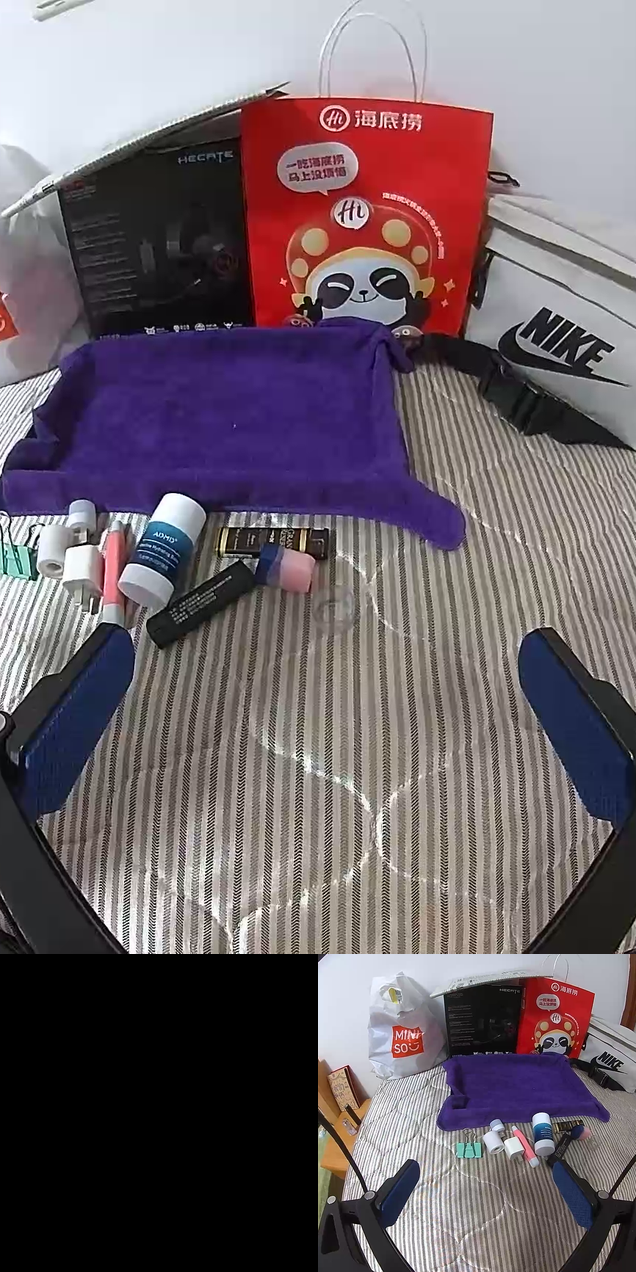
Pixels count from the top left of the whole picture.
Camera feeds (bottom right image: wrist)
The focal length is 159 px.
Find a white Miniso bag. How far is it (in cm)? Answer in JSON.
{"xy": [404, 1034], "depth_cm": 31.4}
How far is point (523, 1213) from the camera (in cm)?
20.2
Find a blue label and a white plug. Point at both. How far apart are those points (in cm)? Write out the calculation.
Blue label: at (543, 1133), depth: about 25.9 cm
White plug: at (514, 1148), depth: about 25.0 cm
Offset across the image: about 5.6 cm
Depth offset = 25.9 - 25.0 = 0.9 cm
Distance = sqrt(offset across the image^2 + depth offset^2) = sqrt(5.6^2 + 0.9^2) = 5.7 cm
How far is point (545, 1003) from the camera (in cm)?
33.8
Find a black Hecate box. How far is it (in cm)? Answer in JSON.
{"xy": [483, 1021], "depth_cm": 38.7}
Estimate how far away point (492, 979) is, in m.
0.239
